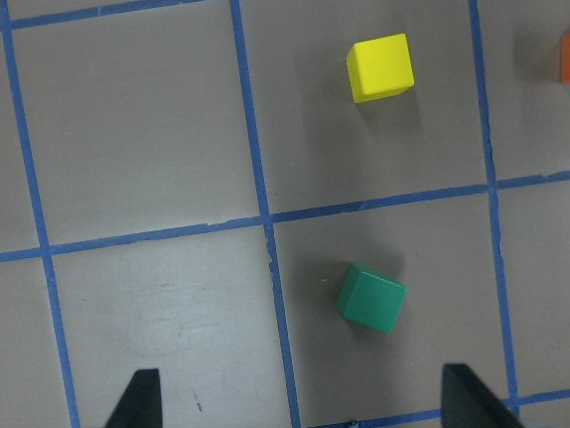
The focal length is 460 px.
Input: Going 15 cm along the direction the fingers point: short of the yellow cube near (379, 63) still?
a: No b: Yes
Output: b: Yes
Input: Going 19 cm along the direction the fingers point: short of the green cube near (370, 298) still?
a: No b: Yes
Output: b: Yes
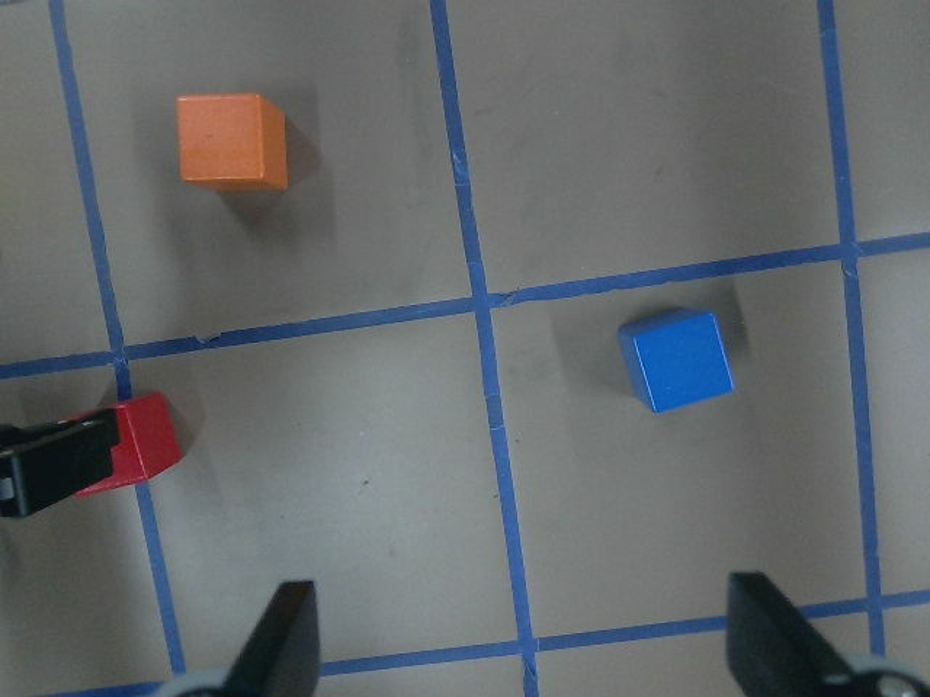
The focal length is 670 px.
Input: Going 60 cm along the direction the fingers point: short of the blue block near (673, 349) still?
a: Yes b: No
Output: b: No
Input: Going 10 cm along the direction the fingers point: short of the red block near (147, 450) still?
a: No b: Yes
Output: b: Yes
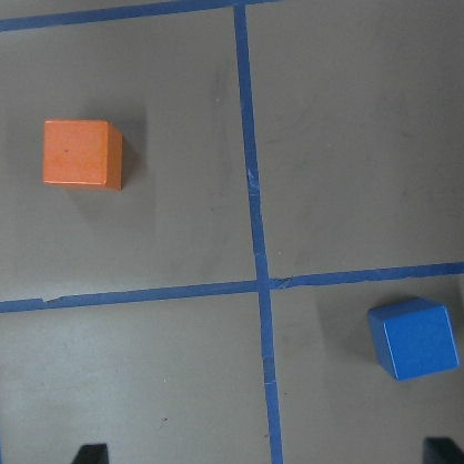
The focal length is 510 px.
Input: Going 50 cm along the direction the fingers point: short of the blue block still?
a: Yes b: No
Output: b: No
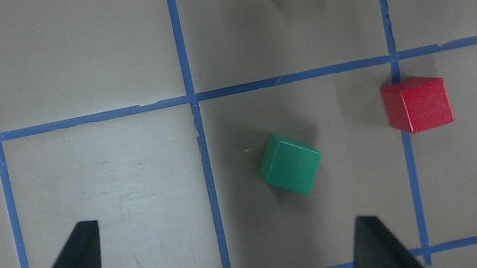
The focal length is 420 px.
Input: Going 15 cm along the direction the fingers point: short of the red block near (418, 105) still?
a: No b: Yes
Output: b: Yes
